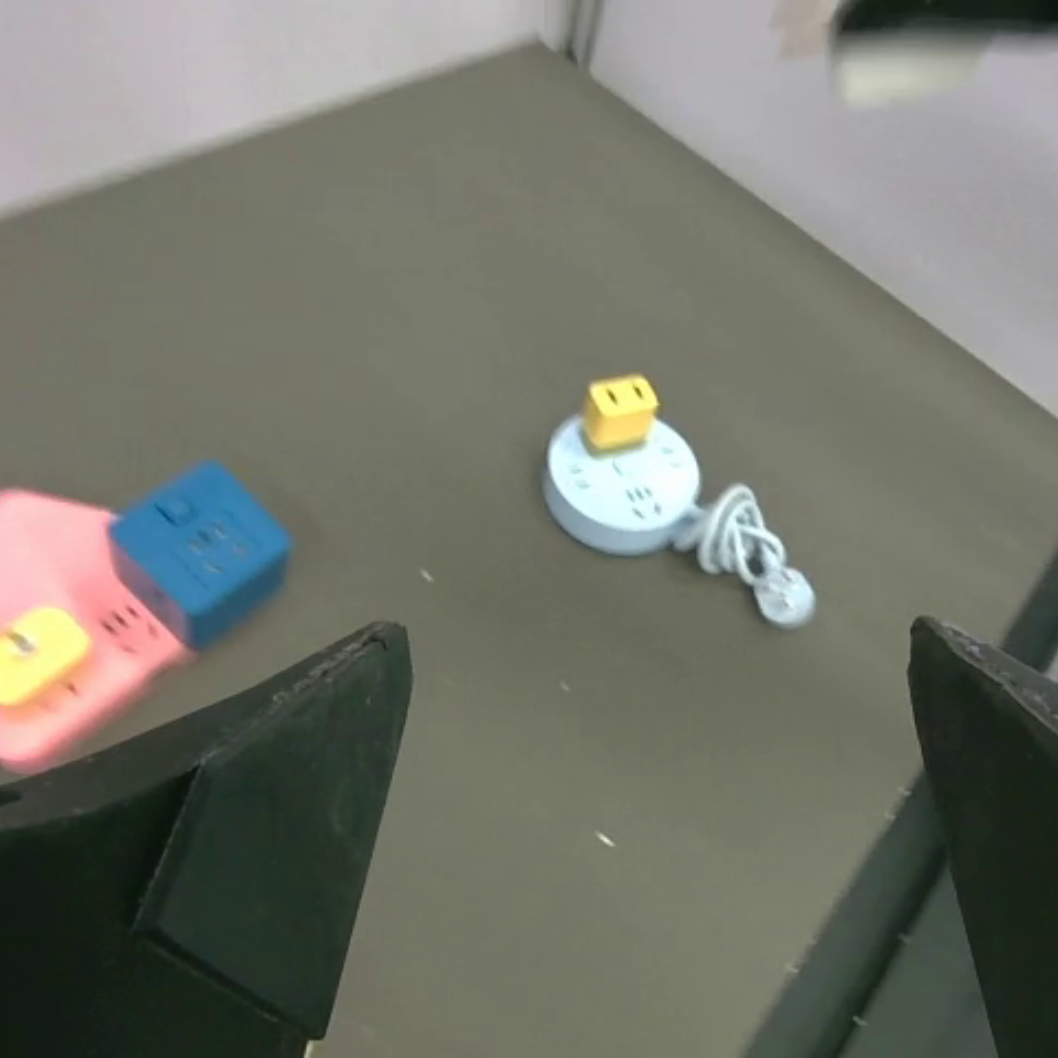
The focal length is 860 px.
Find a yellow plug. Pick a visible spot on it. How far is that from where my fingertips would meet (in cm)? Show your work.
Where the fingertips would meet: at (655, 641), depth ~ 14.9 cm
Yellow plug: at (25, 657), depth ~ 36.1 cm
Ahead = object depth - fingertip depth = 36.1 - 14.9 = 21.2 cm
Right of the fingertips ~ -26.6 cm
Down from the fingertips ~ 3.5 cm
Total distance = sqrt(ahead**2 + right**2 + down**2) = sqrt(21.2**2 + (-26.6)**2 + 3.5**2) = 34.2 cm
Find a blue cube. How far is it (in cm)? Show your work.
Position in the image: (201, 554)
Edge pixels: (146, 497), (257, 607)
Size in the image = sqrt((257 - 146)**2 + (607 - 497)**2) = 156 px
Physical size ~ 7.5 cm
Depth = focal length * physical size / size in the image = 860 * 7.5 / 156 = 41.3 cm
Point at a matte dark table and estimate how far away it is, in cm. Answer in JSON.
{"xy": [488, 309], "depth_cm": 65.5}
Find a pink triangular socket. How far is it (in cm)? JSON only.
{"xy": [34, 545], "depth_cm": 41.9}
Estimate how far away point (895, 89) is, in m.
0.316
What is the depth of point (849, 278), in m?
0.801
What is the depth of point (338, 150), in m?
0.711
